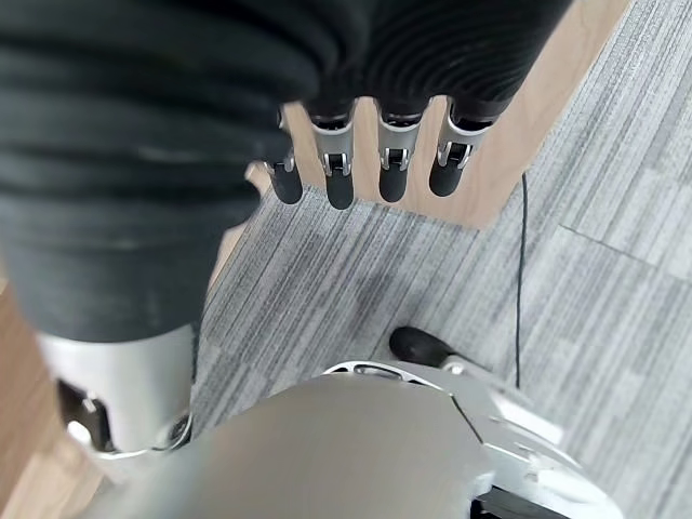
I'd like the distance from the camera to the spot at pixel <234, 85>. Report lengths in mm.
About 53 millimeters
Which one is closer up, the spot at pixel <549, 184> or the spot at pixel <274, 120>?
The spot at pixel <274, 120>
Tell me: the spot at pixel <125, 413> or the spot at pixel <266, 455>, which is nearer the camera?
The spot at pixel <125, 413>
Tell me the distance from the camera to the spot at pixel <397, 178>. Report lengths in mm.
About 167 millimeters
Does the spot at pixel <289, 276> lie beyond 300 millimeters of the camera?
Yes
